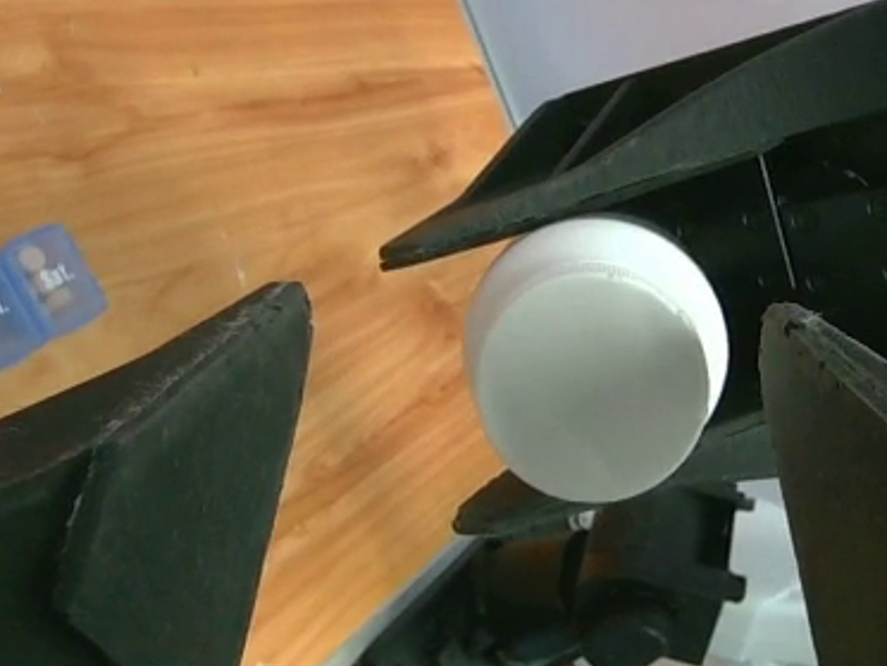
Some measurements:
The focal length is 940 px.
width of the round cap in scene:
4 cm.
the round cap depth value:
15 cm.
